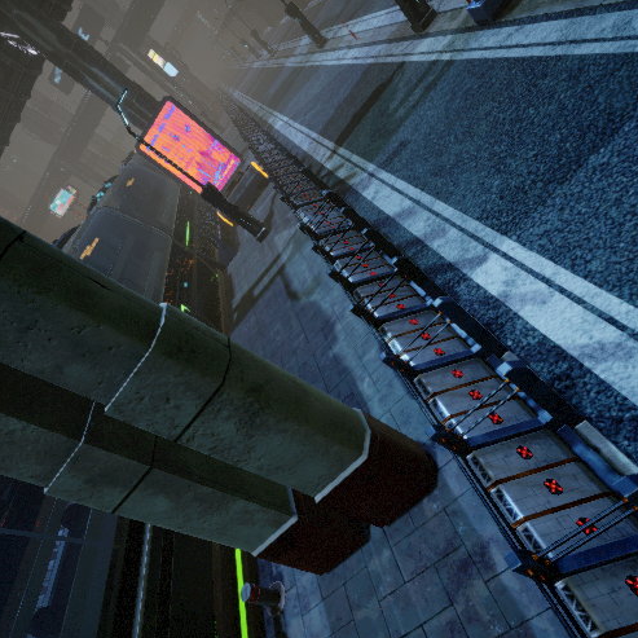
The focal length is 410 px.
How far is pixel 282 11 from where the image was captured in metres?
45.9

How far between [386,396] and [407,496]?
175cm

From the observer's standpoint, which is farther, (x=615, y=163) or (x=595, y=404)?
(x=615, y=163)

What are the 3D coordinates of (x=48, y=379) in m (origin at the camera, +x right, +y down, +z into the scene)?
(-2.09, 0.47, 3.02)

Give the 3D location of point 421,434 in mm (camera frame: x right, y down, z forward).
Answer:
(1311, 1522, 5411)

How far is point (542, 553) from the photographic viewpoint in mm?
2755

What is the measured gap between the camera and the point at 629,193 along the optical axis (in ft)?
16.8

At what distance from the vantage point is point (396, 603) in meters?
4.43

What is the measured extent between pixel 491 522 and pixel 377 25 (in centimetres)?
1845

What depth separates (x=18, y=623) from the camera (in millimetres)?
5628

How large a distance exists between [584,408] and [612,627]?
2.01 metres

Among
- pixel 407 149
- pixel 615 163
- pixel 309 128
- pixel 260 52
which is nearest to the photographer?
pixel 615 163

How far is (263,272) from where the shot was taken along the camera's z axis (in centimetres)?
1287

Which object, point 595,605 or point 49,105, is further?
point 49,105

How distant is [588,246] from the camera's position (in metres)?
5.14

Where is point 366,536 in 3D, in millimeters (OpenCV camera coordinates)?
(599, 2803, 5166)

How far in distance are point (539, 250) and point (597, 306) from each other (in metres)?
1.22

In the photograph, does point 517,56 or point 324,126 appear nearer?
point 517,56

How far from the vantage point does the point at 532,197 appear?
6.21 meters

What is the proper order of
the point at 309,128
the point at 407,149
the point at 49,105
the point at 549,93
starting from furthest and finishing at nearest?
the point at 49,105, the point at 309,128, the point at 407,149, the point at 549,93

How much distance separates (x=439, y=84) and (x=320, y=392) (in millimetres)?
8980

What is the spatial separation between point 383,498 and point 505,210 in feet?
14.8

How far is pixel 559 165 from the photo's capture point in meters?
6.16
